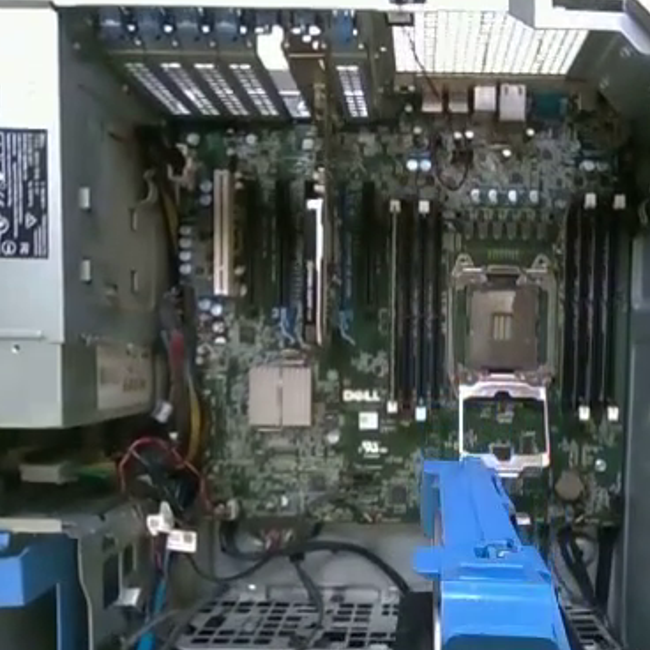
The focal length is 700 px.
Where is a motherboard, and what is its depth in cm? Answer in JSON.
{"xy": [407, 287], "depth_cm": 50.3}
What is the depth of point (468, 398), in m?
0.51
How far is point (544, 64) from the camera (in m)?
0.44
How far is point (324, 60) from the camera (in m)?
0.40
